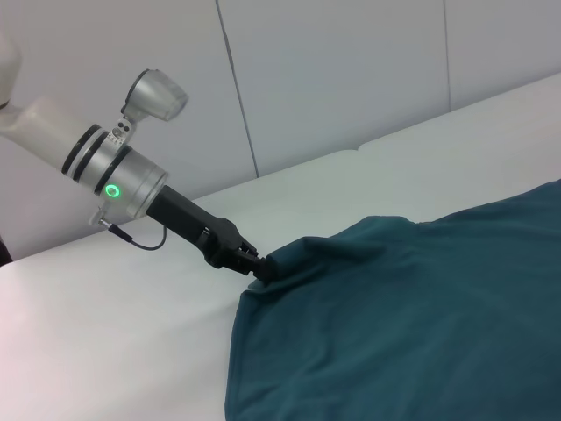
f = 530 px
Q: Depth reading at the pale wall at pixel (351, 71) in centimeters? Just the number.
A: 90.6
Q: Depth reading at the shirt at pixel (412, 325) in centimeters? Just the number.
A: 48.1
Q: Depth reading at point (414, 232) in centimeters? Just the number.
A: 61.6
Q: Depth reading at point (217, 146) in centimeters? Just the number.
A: 88.3
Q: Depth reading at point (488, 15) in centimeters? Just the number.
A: 95.0
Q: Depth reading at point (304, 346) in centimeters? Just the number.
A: 48.9
